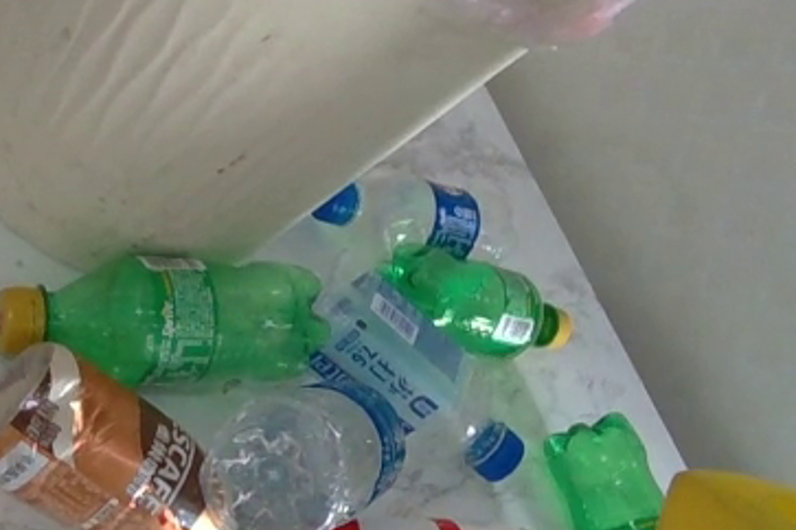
Would a rightward sideways sweep of the gripper, in the camera's view, be the direction that could clip the yellow-capped green bottle at (152, 318)?
(1) no
(2) yes
Answer:
1
Which direction would be a mistaken instruction for sliding from the yellow-capped green bottle at (152, 318) over to the yellow cap at (20, 307) in this image, right or left?
(1) left
(2) right
Answer:
2
